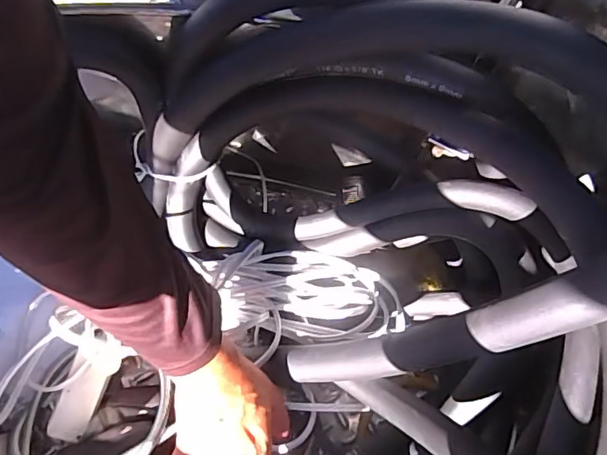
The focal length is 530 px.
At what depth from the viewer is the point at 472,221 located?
523 mm

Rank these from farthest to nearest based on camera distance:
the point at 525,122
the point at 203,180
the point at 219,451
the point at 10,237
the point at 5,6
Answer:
the point at 203,180 → the point at 219,451 → the point at 525,122 → the point at 10,237 → the point at 5,6

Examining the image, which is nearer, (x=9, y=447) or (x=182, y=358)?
(x=182, y=358)

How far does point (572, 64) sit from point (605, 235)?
0.12m

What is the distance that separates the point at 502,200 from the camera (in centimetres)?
47.8

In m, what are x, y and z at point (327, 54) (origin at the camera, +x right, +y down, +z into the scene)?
(0.021, -0.153, 0.466)

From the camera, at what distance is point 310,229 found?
1.878 feet

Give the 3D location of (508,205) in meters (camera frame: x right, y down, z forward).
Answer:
(0.186, -0.020, 0.474)

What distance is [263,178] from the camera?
716 millimetres

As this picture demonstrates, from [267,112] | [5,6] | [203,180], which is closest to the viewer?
[5,6]

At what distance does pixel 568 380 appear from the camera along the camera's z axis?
0.39 meters

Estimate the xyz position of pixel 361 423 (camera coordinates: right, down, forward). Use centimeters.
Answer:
(7.1, 24.1, 64.1)

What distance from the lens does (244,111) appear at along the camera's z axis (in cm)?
54.2

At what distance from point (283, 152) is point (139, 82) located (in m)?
0.23

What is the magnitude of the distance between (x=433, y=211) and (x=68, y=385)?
17.18 inches

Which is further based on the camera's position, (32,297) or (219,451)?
(32,297)

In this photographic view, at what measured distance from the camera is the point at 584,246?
0.36 meters

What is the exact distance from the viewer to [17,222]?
0.28m

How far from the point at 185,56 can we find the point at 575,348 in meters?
0.42

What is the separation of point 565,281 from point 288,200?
0.44 m

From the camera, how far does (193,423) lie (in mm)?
487

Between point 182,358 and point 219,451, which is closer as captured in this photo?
point 182,358

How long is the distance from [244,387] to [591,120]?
0.41 m
